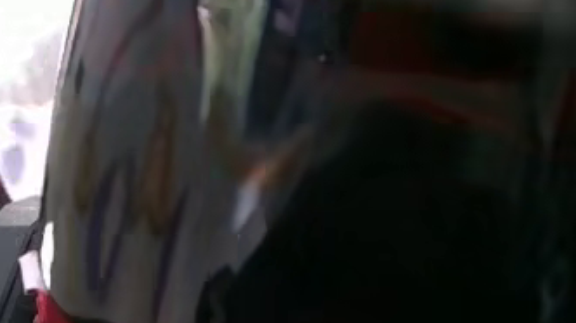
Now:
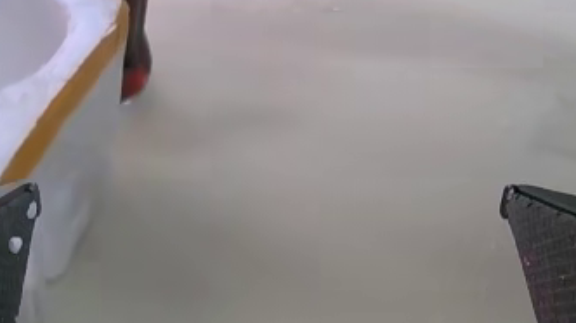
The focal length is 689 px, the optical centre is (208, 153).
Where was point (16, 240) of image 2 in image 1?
on the gripper
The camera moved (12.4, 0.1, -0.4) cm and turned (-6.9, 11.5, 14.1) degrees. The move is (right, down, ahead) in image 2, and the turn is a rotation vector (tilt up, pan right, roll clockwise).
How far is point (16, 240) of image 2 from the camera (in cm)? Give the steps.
In image 1: it moves with the camera, so can't triangulate
Estimated depth: about 9.3 cm
